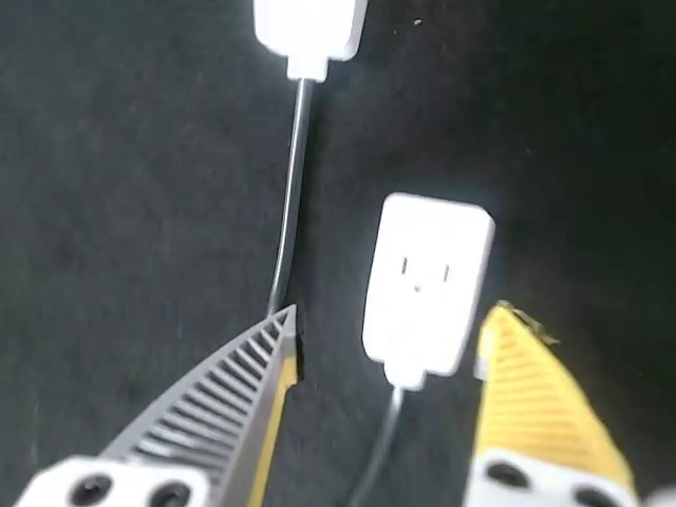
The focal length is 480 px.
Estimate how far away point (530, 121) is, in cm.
13.9
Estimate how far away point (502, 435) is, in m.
0.086
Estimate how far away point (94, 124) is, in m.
0.169
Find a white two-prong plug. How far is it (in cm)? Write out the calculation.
Location: (433, 245)
Endpoints: (405, 387), (441, 201)
Apparent span = √((441 - 405)² + (387 - 201)²) = 189 px
Physical span ≈ 5.5 cm
Distance = focal length · physical span / apparent span = 480 · 5.5 / 189 = 14.0 cm
